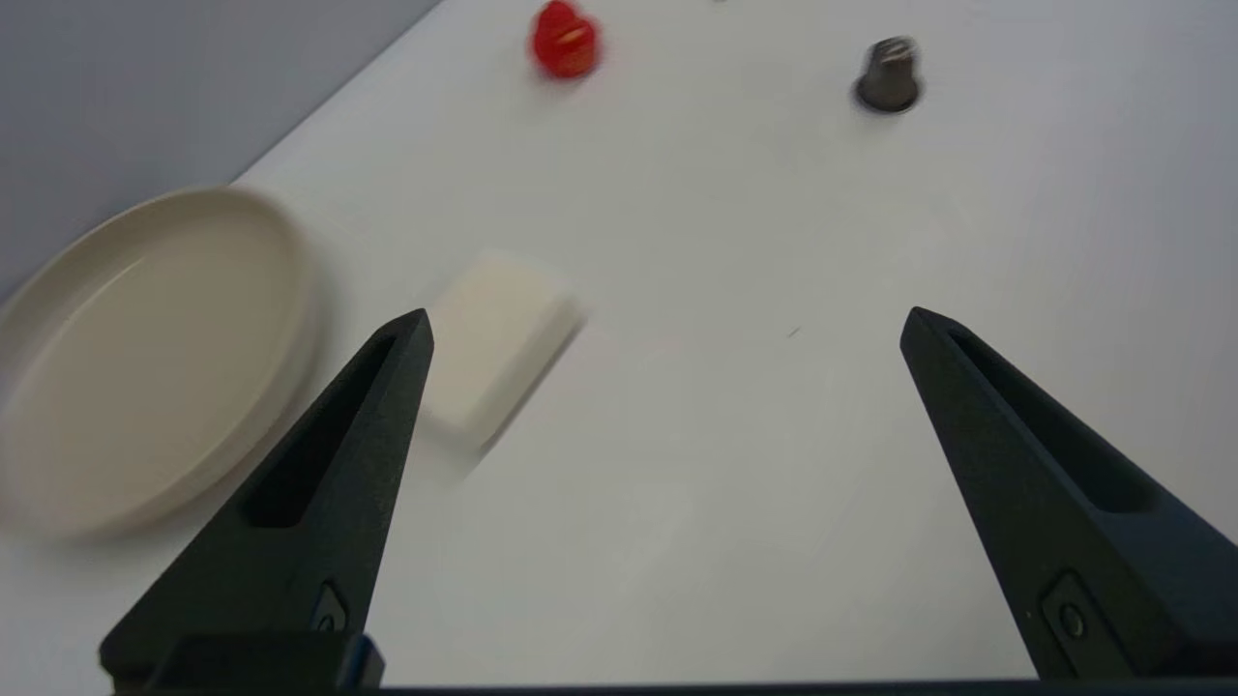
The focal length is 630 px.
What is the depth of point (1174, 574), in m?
0.07
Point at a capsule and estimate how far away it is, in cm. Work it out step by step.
Pixel: (886, 75)
Endpoints: (881, 41), (891, 113)
Size in the image = √((891 − 881)² + (113 − 41)²) = 73 px
Real size ≈ 3.6 cm
Distance from the camera = focal length × real size ÷ size in the image = 630 × 3.6 ÷ 73 = 31.1 cm
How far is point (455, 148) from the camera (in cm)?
40.0
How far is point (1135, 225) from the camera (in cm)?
27.0
